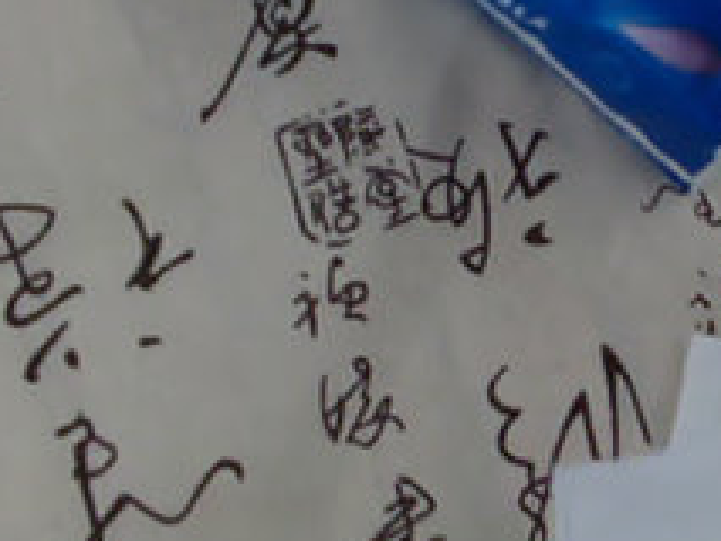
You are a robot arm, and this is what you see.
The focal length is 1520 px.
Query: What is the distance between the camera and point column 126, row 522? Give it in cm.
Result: 33 cm
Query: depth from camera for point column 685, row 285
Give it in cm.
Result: 33 cm
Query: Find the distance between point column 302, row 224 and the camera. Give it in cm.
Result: 34 cm
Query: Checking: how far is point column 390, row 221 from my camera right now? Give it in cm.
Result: 34 cm
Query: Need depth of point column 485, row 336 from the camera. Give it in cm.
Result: 33 cm
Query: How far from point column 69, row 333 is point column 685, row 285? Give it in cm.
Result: 13 cm
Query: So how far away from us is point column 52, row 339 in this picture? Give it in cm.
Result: 34 cm
